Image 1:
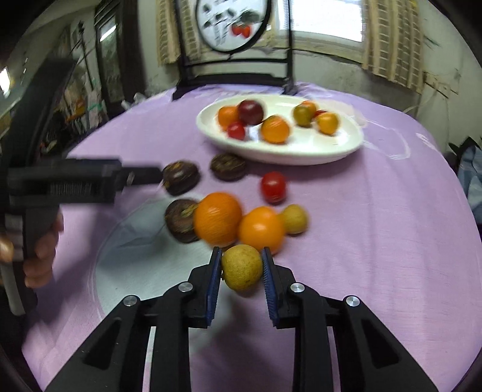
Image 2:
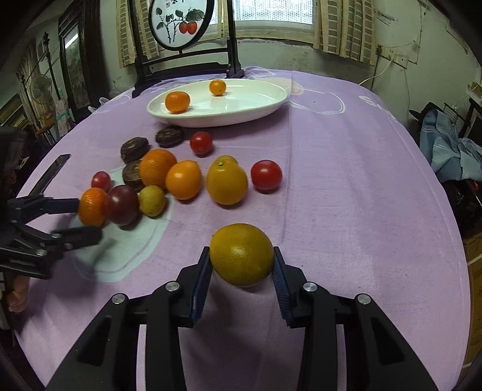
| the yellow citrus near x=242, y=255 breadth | 1.4 inches |
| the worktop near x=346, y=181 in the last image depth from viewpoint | 7.2 inches |
